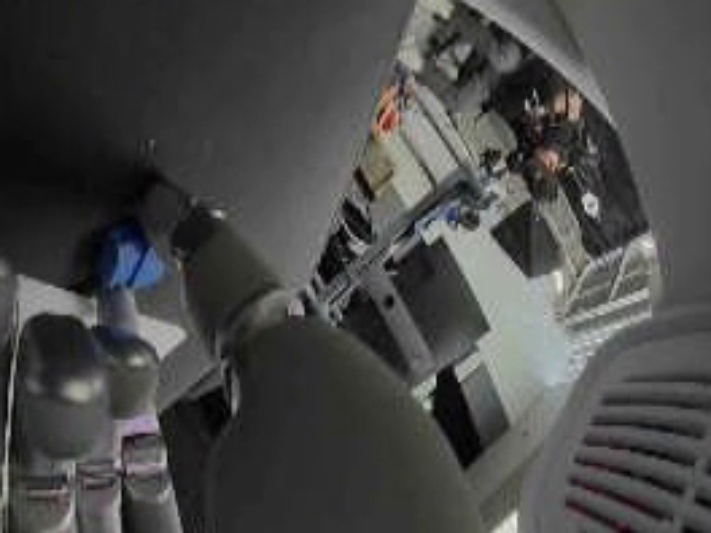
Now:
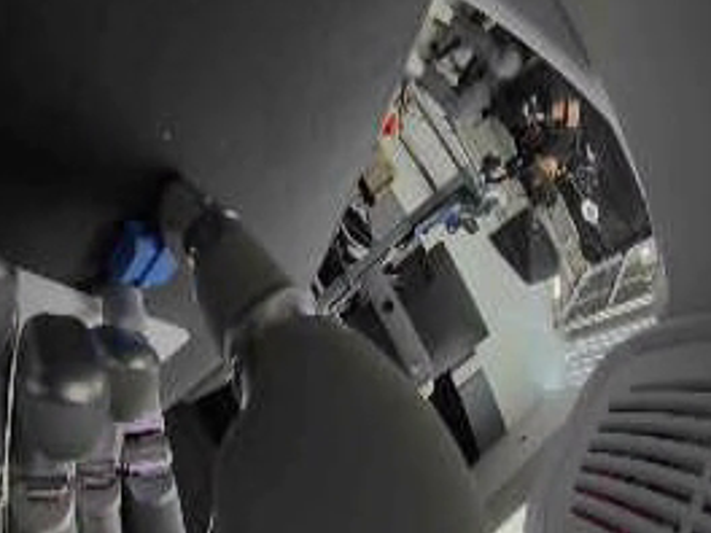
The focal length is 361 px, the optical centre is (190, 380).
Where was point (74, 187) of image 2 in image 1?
[61, 194]
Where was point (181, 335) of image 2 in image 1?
[177, 334]
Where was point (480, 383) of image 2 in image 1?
[482, 378]
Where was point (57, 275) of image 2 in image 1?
[49, 278]
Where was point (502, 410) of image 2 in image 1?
[505, 405]
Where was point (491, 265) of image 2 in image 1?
[492, 259]
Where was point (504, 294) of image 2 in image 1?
[506, 289]
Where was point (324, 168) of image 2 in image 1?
[313, 168]
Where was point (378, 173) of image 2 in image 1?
[380, 168]
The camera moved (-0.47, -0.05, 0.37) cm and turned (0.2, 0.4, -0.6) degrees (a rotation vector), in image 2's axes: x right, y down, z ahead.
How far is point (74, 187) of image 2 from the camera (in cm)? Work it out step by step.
Match in image 1: (61, 194)
Lens distortion: too large to triangulate
Depth by eye: about 7.9 cm
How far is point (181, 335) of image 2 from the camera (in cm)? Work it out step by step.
Match in image 1: (177, 334)
Lens distortion: too large to triangulate
Depth by eye: about 27.3 cm
